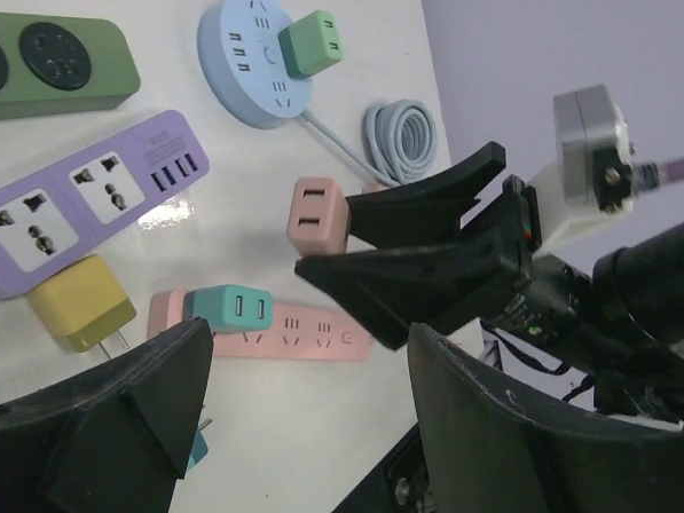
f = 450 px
### To keep the teal plug near [232, 308] in view, which half of the photo should you cover, the left or right?
right

### Where would the purple power strip land, top or bottom, once the image is given a quarter-turn counterclockwise?
bottom

### If the green plug near [311, 40] stays put and the purple power strip is nudged so they separate, which way is the purple power strip nudged, left or right, as the camera sees it?
left

### If each object's y is its pixel distance from the top edge of the image, which is nearer zero, the teal plug near [232, 308] or the purple power strip?
the purple power strip

### Suppose the image is mirrored top-to-bottom; is the teal plug near [232, 308] then positioned higher in it than the round blue socket hub?
yes

